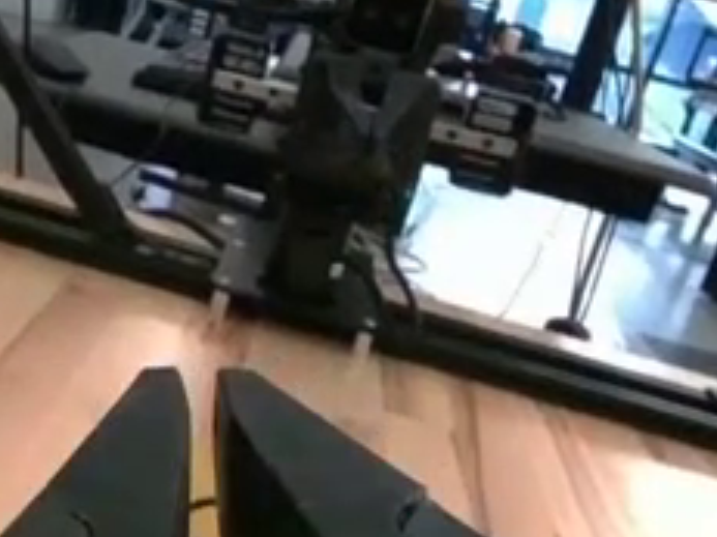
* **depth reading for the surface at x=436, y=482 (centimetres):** 60.1
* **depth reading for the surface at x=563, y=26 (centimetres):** 148.2
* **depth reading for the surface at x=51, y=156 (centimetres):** 72.7
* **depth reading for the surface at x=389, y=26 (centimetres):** 58.5
